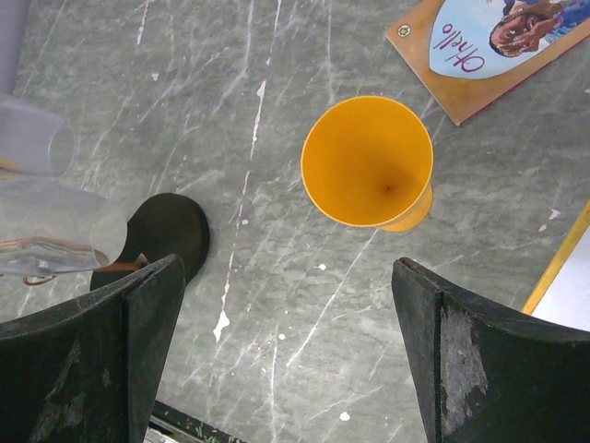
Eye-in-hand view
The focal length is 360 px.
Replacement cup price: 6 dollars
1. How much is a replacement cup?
A replacement cup costs 6 dollars.
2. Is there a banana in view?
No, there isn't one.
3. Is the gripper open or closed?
The gripper is open.
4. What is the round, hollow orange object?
It is a plastic-looking cup.
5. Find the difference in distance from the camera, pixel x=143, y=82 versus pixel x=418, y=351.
approximately 40.5 cm
